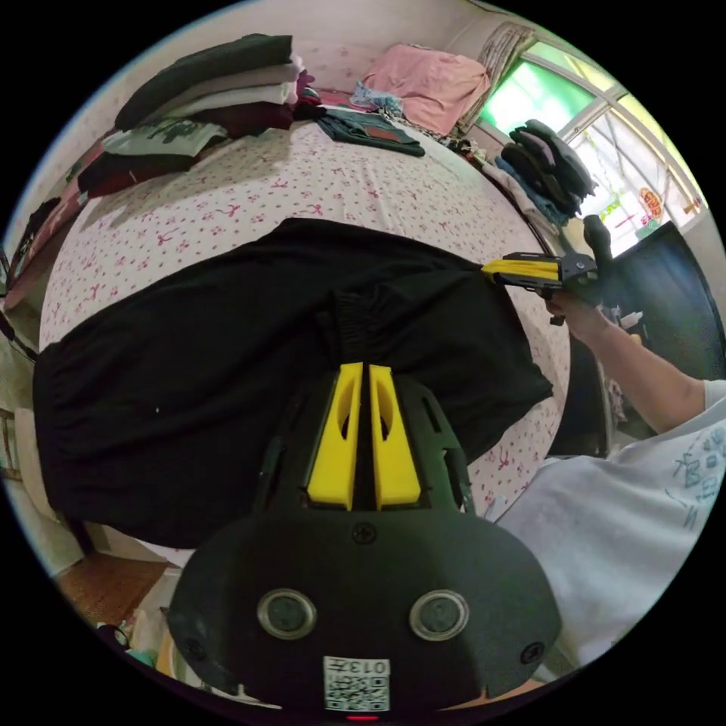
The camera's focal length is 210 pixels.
**Question:** Which is nearer in depth, the point at (224, 373) or the point at (476, 366)? Answer in JSON.
**Answer:** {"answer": "point at (224, 373)"}

**Question:** Which is nearer in depth, the point at (280, 293) or the point at (507, 474)? Answer in JSON.
**Answer:** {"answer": "point at (280, 293)"}

**Question:** Compute the depth of the point at (494, 464) in camera coordinates. [cm] Answer in JSON.
**Answer:** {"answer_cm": 26.3}

**Question:** Less than 53 centimeters between the lens and the point at (464, 383)? Answer in JSON.
**Answer:** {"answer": true}

**Question:** what depth is the point at (306, 223) at
[cm] Answer in JSON.
**Answer:** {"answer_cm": 22.9}

**Question:** What's the 3D distance the point at (464, 383) to the point at (306, 223)? [cm] Answer in JSON.
**Answer:** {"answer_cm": 28.8}

